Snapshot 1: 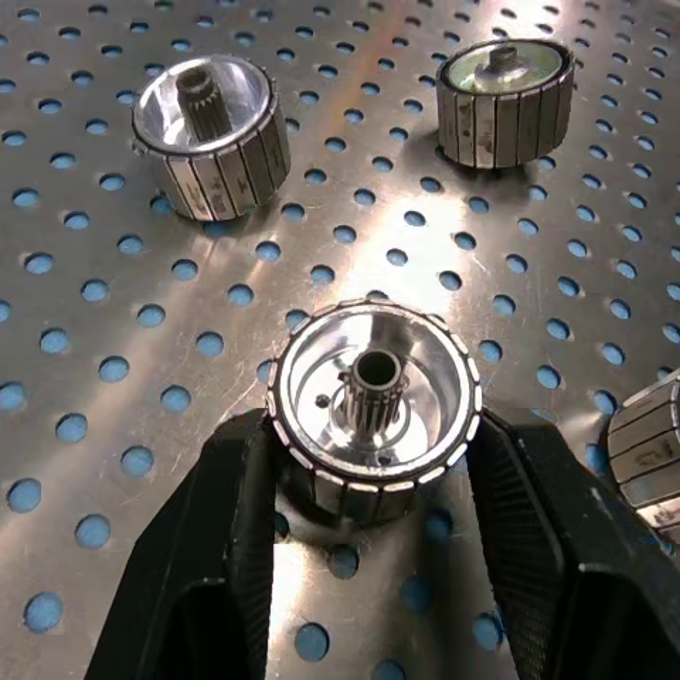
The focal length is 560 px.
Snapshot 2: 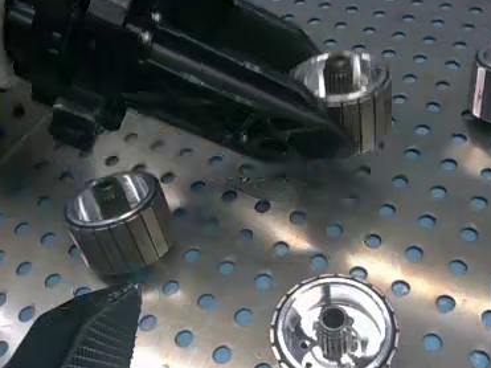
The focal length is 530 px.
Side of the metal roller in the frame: left.
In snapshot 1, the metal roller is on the right.
